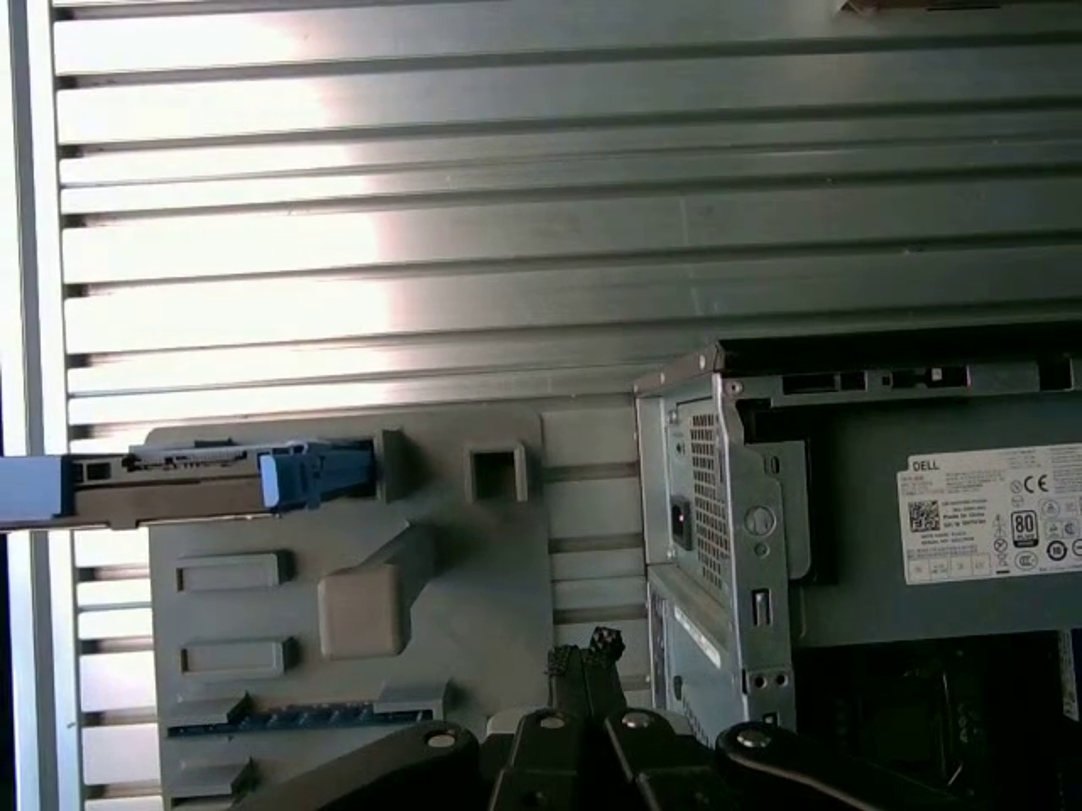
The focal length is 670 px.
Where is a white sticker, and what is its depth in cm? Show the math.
Pixel: (986, 514)
Endpoints: (988, 452), (998, 576)
Apparent size = √((998 − 988)² + (576 − 452)²) = 124 px
Physical size ≈ 4.2 cm
Depth = focal length × physical size / apparent size = 670 × 4.2 / 124 = 22.7 cm
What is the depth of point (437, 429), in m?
0.371
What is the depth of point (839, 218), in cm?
38.4
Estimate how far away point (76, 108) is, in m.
0.376
